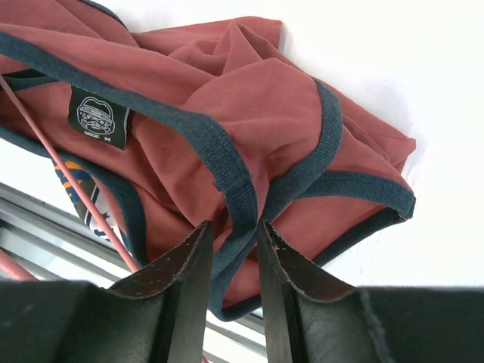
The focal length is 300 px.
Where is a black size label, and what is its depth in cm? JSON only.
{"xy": [94, 116], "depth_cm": 18.9}
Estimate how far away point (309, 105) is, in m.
0.153
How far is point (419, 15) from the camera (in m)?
0.221
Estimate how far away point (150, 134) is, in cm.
19.3
